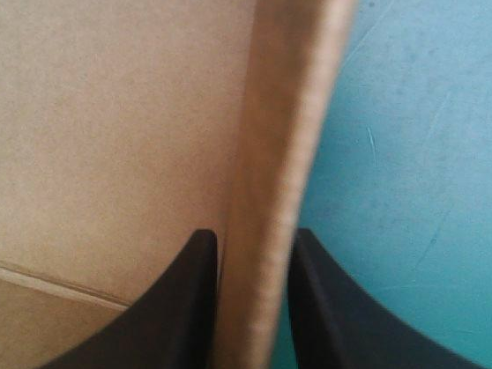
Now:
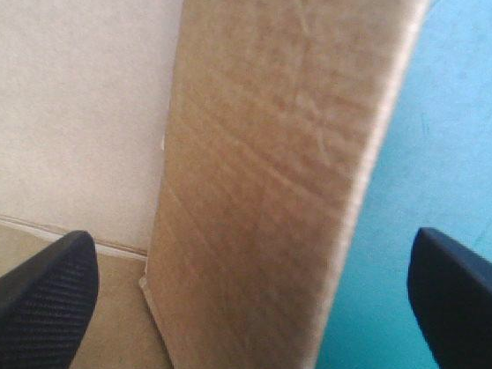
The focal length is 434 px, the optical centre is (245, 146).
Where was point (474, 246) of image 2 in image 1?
[428, 247]
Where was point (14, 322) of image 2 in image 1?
on the gripper
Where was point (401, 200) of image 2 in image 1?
[357, 207]
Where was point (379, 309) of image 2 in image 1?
hidden
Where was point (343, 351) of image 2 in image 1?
hidden
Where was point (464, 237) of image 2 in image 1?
[418, 239]
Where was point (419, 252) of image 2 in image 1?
on the gripper
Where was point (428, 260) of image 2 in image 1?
on the gripper
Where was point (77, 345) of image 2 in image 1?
on the gripper
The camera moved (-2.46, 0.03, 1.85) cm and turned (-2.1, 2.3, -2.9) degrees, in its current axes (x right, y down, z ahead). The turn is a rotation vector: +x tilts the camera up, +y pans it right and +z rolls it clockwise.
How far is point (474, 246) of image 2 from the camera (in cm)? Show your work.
Same point in image 1: (428, 247)
Lens distortion: small
Corrected for the turn = (428, 247) rotated by (2.1, -2.3, 2.9) degrees = (402, 237)
Parallax in x = 402 − 474 = -72 px
Pixels from centre = 402 − 245 = 157 px
Depth = (focal length × move right − pixels from centre × move ahead) ÷ parallax = (434 × (-2.46) − 157 × 1.85) ÷ (-72) = (-1067.64 − 290.45) ÷ (-72) = -1358.09 ÷ (-72) = 18.9 cm
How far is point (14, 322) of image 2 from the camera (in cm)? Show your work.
Same point in image 1: it moves with the camera, so can't triangulate
Depth ≈ 8.3 cm
